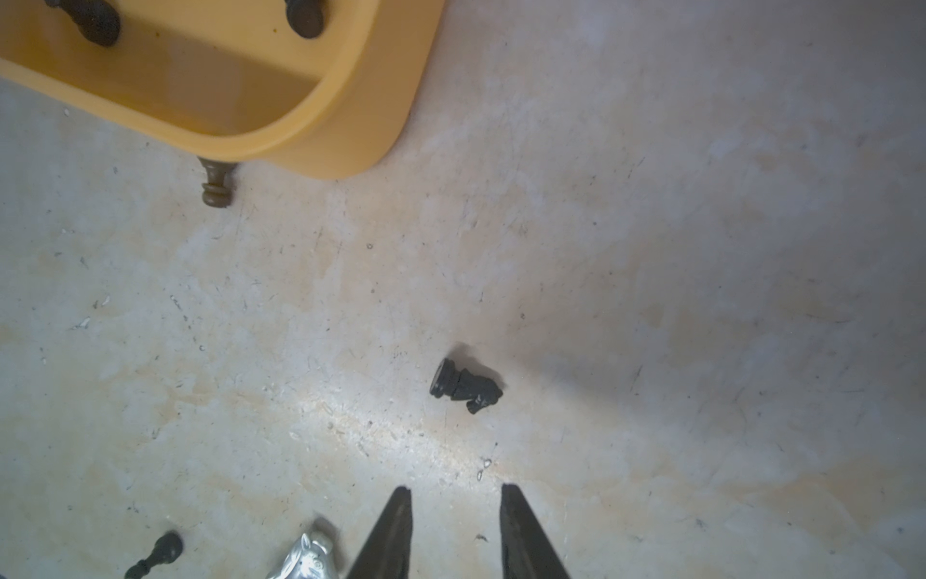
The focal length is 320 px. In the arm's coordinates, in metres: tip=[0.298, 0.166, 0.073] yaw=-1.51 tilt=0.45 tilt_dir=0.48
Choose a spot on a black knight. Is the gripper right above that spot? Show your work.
Black knight: at (465, 384)
Spot straight below the gripper: (484, 409)
Offset right in the picture ≈ -0.007 m
Offset up in the picture ≈ 0.014 m
Picture right, in the arm's axes = (cos(yaw), sin(yaw)) = (cos(-1.51), sin(-1.51)) = (0.061, -0.998)
Picture up, in the arm's axes = (-sin(yaw), cos(yaw)) = (0.998, 0.061)
Move = offset right · picture right + offset up · picture up = -0.007 · (0.061, -0.998) + 0.014 · (0.998, 0.061) = (0.014, 0.008) m
Goal = tip + move = (0.298, 0.166) + (0.014, 0.008) = (0.312, 0.174) m
Length of the move = √(0.014² + 0.008²) = 0.016 m
Lined up (within 0.02 m)? 0.016 < 0.02, so yes
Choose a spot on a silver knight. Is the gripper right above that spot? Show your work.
Silver knight: at (304, 558)
Spot straight below the gripper: (484, 409)
Offset right in the picture ≈ -0.091 m
Offset up in the picture ≈ -0.076 m
Picture right, in the arm's axes = (cos(yaw), sin(yaw)) = (cos(-1.51), sin(-1.51)) = (0.061, -0.998)
Picture up, in the arm's axes = (-sin(yaw), cos(yaw)) = (0.998, 0.061)
Move = offset right · picture right + offset up · picture up = -0.091 · (0.061, -0.998) + (-0.076) · (0.998, 0.061) = (-0.081, 0.086) m
Goal = tip + move = (0.298, 0.166) + (-0.081, 0.086) = (0.217, 0.252) m
Length of the move = √((-0.081)² + 0.086²) = 0.118 m
Lined up (within 0.02 m)? 0.118 ≥ 0.02, so no
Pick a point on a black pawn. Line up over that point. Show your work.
Black pawn: at (156, 553)
Spot straight below the gripper: (484, 409)
Offset right in the picture ≈ -0.187 m
Offset up in the picture ≈ -0.089 m
Picture right, in the arm's axes = (cos(yaw), sin(yaw)) = (cos(-1.51), sin(-1.51)) = (0.061, -0.998)
Picture up, in the arm's axes = (-sin(yaw), cos(yaw)) = (0.998, 0.061)
Move = offset right · picture right + offset up · picture up = -0.187 · (0.061, -0.998) + (-0.089) · (0.998, 0.061) = (-0.100, 0.181) m
Goal = tip + move = (0.298, 0.166) + (-0.100, 0.181) = (0.198, 0.347) m
Length of the move = √((-0.100)² + 0.181²) = 0.207 m
Lined up before the move (within 0.02 m)? 0.207 ≥ 0.02, so no
